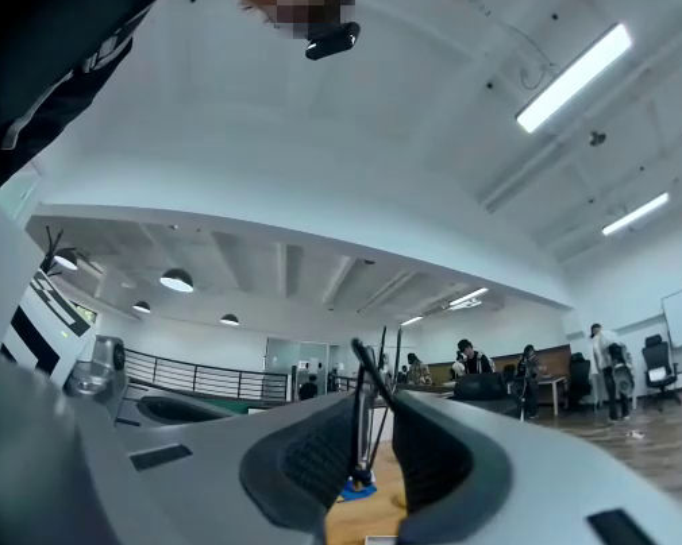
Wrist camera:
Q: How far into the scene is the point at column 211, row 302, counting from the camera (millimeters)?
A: Depth: 5257 millimeters.
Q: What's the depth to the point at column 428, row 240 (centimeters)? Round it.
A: Around 183 centimeters.
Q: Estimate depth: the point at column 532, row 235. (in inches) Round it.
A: It's about 104 inches away.
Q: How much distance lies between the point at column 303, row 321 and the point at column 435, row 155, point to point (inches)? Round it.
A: About 192 inches, straight-line.
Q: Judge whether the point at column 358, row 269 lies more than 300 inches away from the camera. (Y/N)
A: N
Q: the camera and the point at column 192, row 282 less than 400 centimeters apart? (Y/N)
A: Y
